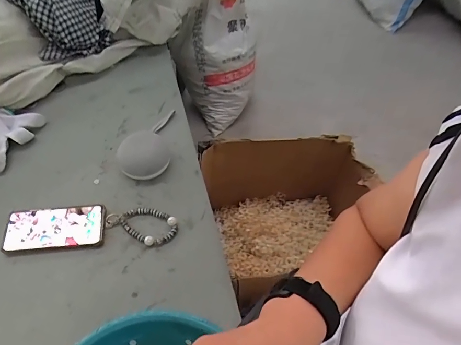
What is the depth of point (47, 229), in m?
0.561
